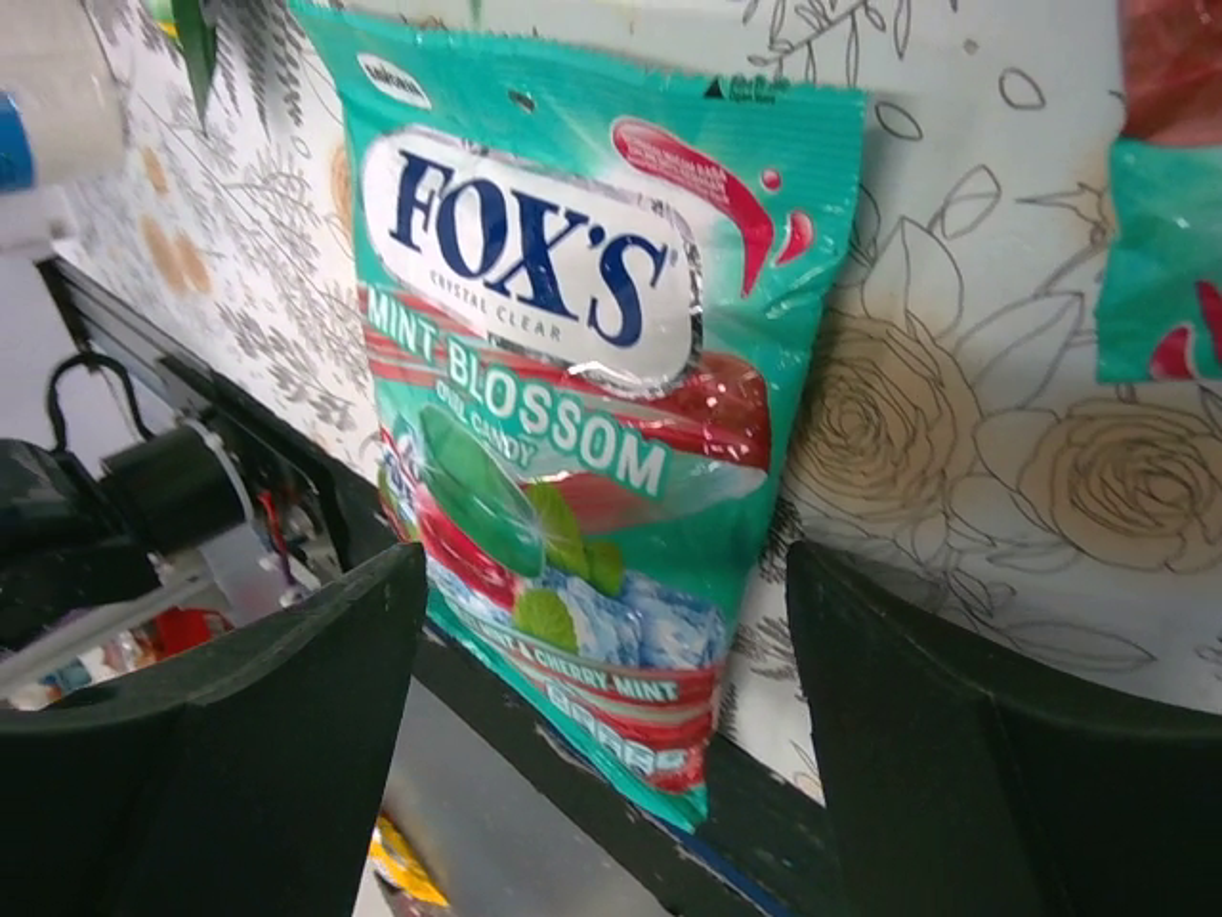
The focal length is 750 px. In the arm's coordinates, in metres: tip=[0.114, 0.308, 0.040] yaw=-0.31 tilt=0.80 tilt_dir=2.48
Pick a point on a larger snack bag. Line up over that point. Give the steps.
Larger snack bag: pixel (600, 239)
Going straight down, the gripper lands at: (608, 560)
Offset right in the image ~ -0.014 m
Offset up in the image ~ 0.059 m
Image right, in the arm's axes = (cos(yaw), sin(yaw)) = (cos(-0.31), sin(-0.31)) = (0.952, -0.305)
Image up, in the arm's axes = (-sin(yaw), cos(yaw)) = (0.305, 0.952)
Move = offset right * image right + offset up * image up = -0.014 * (0.952, -0.305) + 0.059 * (0.305, 0.952) = (0.005, 0.060) m
Target = tip + move = (0.114, 0.308) + (0.005, 0.060) = (0.119, 0.368) m
Length of the move = sqrt(0.005**2 + 0.060**2) = 0.060 m
Already lined up (within 0.02 m)? 0.060 >= 0.02, so no
